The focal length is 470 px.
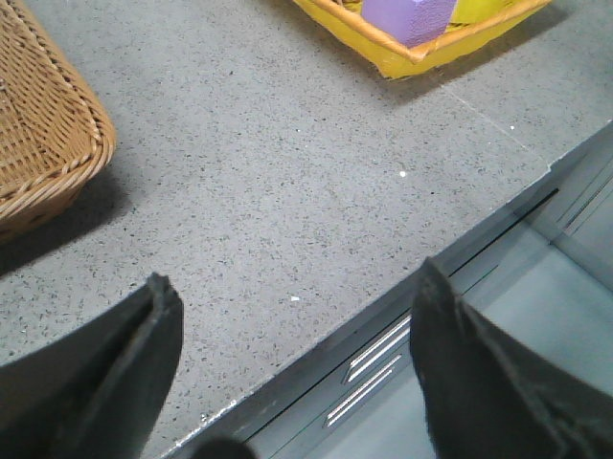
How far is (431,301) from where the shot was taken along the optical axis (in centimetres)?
10.4

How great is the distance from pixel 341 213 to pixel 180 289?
12.3 cm

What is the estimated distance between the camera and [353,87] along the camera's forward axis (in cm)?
42.9

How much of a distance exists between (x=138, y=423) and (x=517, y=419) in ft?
0.220

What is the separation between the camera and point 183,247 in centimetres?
31.6

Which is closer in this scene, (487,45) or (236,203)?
(236,203)

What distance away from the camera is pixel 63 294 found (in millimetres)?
291

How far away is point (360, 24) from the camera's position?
404 millimetres

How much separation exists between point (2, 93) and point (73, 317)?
0.668 ft

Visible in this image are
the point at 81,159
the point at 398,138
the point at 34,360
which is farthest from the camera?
the point at 398,138

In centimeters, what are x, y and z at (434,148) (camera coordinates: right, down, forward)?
(10.5, -4.9, 38.8)

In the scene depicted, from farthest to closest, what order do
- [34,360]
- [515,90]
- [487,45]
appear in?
[487,45], [515,90], [34,360]

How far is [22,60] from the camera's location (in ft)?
1.133

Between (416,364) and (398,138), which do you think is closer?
(416,364)

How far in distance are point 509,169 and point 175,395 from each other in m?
0.296

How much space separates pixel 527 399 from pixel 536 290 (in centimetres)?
117.1

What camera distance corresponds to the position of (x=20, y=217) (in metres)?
0.264

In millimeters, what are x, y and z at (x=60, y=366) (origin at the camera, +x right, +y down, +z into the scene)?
(-37, 24, 72)

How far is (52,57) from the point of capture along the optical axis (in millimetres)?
318

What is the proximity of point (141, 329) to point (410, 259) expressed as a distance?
0.837 ft

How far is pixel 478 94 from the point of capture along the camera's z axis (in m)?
0.435

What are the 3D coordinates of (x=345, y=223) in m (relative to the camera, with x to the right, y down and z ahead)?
(0.027, 0.011, 0.337)

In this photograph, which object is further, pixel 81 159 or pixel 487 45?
pixel 487 45
